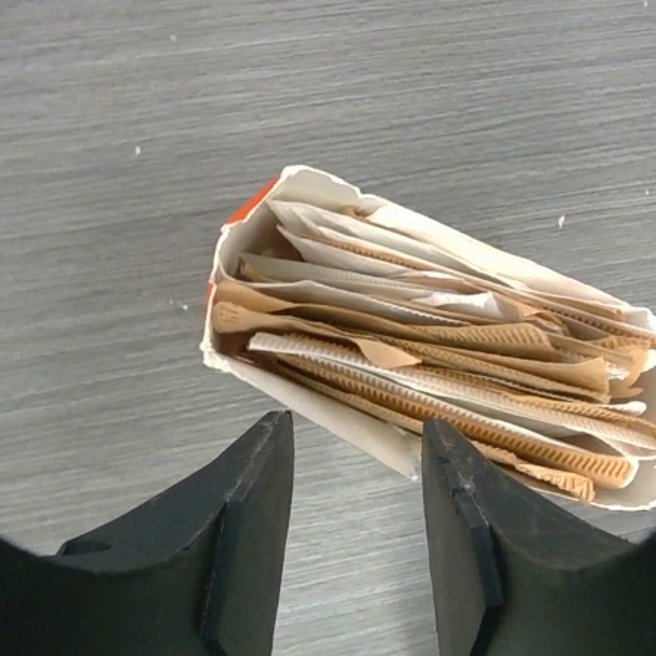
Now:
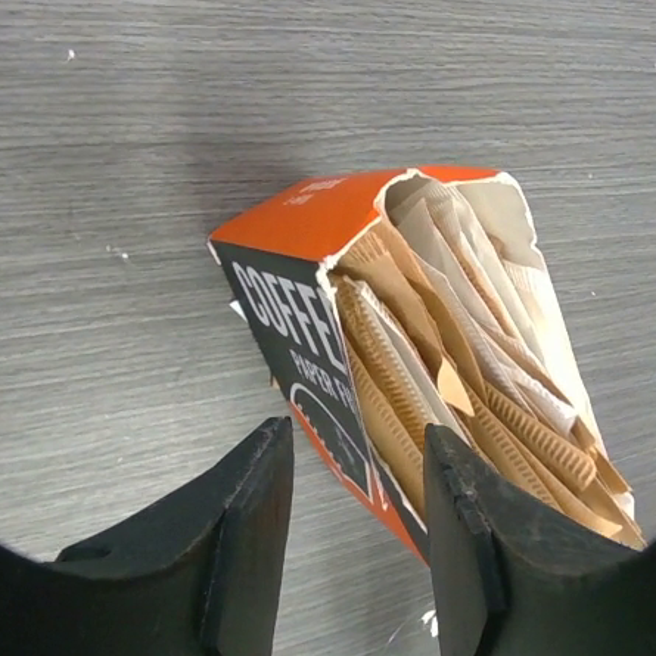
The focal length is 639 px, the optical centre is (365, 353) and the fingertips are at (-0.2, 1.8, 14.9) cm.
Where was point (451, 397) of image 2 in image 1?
[389, 362]
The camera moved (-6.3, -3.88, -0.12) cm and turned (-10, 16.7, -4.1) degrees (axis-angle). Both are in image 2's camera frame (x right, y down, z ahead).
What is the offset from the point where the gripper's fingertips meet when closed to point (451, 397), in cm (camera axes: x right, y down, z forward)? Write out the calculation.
In image 1: (389, 362)
Lens distortion: small
Corrected for the turn = (389, 362) rotated by (10, -16.7, 4.1) degrees = (201, 242)
Parallax in x = 201 - 451 = -250 px
Pixels from centre = 201 - 365 = -164 px
Depth = (focal length * move right - pixels from centre * move ahead) / parallax = (639 * (-6.3) - (-164) * (-0.12)) / (-250) = (-4025.7 - 19.68) / (-250) = -4045.38 / (-250) = 16.2 cm
Right of the camera = (x - centre x) * depth / focal length = (451 - 365) * 16.2 / 639 = 2.2 cm
Down from the camera = (y - centre y) * depth / focal length = (397 - 353) * 16.2 / 639 = 1.1 cm
From the fingertips = (right, down, depth) - fingertips = (2.2, 1.1, 16.2) - (-0.2, 1.8, 14.9) = (2.4, -0.7, 1.3) cm
Is that point where the fingertips would close? maybe
